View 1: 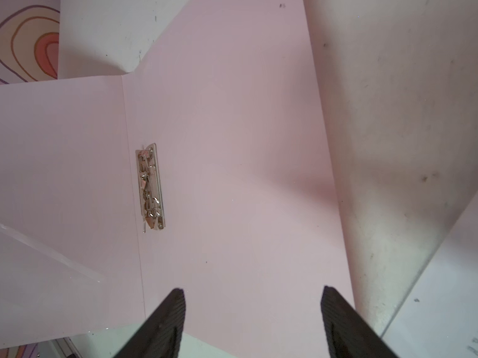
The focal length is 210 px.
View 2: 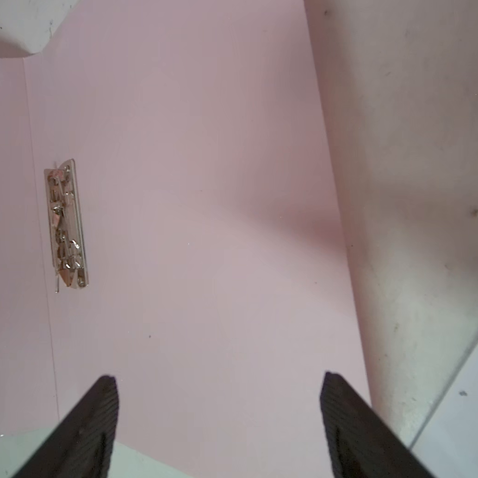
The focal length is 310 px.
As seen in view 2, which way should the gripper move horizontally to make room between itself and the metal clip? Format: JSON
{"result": "right"}
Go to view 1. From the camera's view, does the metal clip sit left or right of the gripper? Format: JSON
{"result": "left"}
